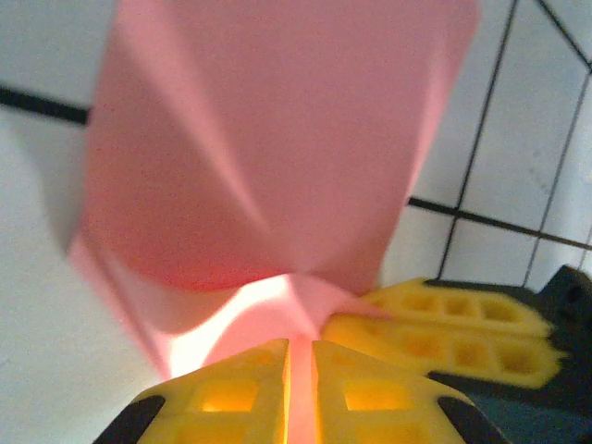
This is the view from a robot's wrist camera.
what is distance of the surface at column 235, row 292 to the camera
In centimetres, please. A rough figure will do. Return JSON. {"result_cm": 10}
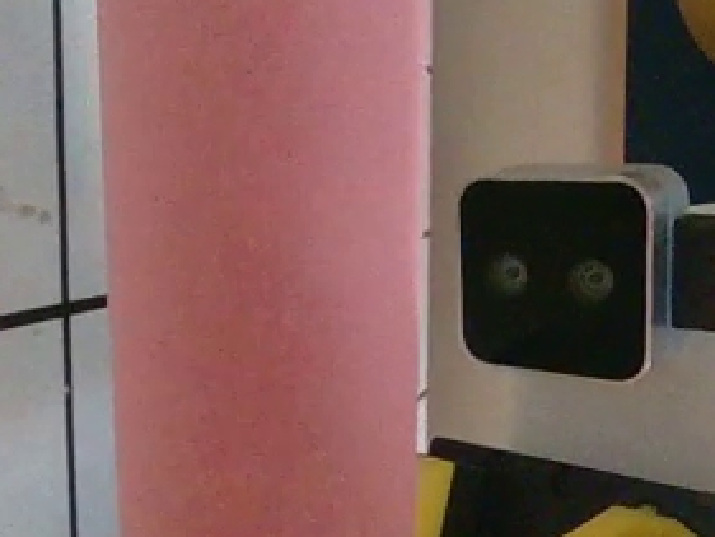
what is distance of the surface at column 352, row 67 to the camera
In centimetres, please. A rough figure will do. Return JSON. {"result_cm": 5}
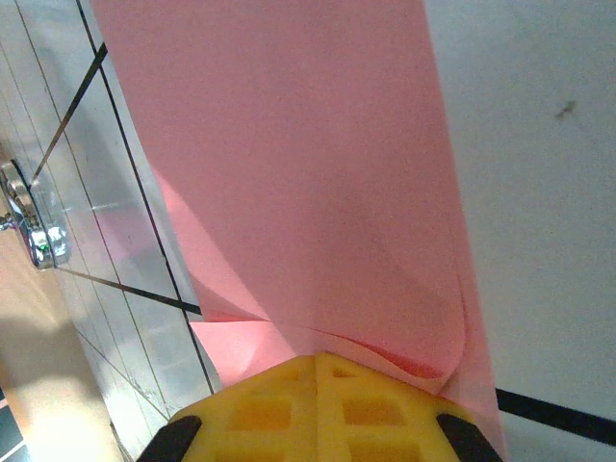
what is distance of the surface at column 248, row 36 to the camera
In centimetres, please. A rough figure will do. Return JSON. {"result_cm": 7}
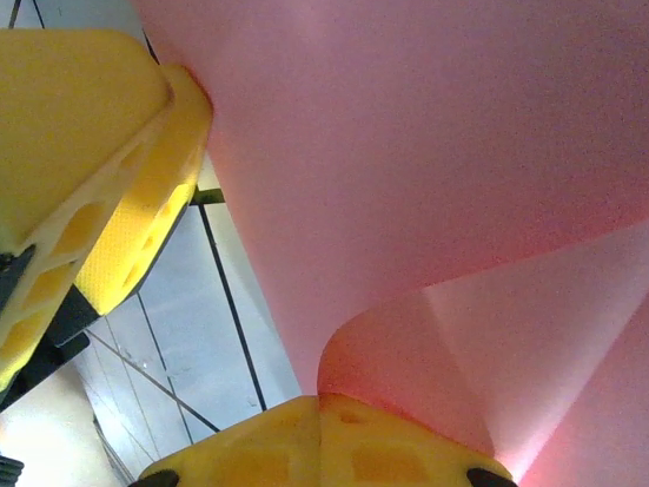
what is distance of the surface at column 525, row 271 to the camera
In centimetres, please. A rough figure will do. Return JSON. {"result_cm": 6}
